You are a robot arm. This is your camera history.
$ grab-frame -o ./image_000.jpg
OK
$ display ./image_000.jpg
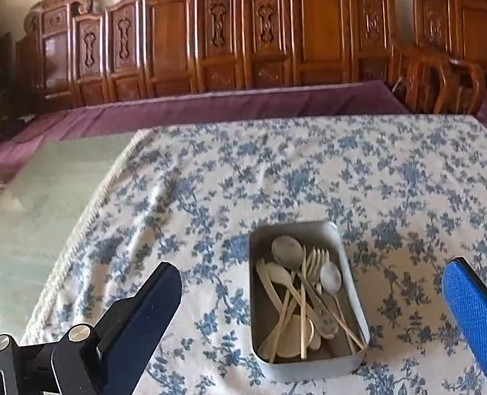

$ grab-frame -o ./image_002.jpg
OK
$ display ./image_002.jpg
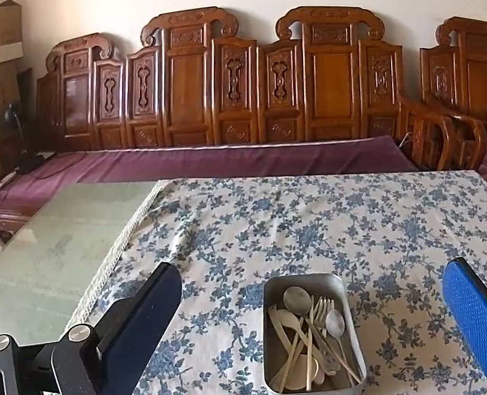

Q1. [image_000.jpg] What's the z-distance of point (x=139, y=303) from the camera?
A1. 3.8 in

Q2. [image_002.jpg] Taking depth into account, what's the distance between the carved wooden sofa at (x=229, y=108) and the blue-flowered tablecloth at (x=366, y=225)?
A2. 41.0 in

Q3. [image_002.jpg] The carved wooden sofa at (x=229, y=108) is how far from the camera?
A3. 60.4 in

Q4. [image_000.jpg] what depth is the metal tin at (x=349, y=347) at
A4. 13.4 in

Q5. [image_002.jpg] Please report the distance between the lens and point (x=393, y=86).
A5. 54.0 in

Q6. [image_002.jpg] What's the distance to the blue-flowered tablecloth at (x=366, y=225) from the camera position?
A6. 26.8 in

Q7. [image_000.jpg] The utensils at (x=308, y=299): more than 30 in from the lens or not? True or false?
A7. false

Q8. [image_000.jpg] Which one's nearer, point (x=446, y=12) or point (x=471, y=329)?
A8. point (x=471, y=329)

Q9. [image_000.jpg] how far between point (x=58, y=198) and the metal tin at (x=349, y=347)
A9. 26.3 in

